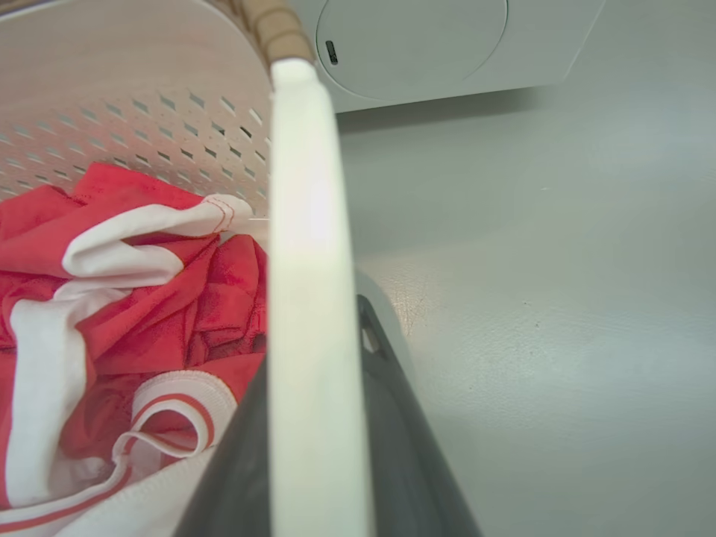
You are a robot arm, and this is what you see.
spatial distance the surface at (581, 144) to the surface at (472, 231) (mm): 82
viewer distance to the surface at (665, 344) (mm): 200
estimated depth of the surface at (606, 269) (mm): 213
